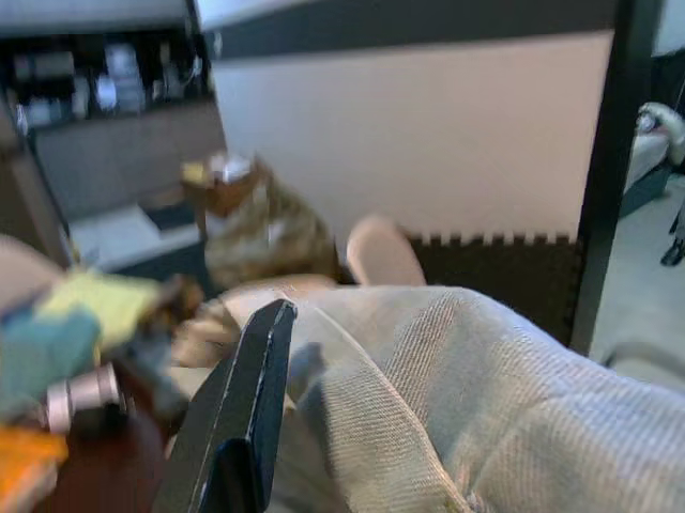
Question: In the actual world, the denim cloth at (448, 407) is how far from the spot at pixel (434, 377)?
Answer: 0.010 m

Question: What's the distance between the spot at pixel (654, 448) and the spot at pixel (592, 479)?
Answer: 0.010 m

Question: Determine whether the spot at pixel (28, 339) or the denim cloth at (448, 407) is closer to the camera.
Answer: The denim cloth at (448, 407)

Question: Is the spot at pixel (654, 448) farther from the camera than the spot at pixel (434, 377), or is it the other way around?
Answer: The spot at pixel (434, 377)

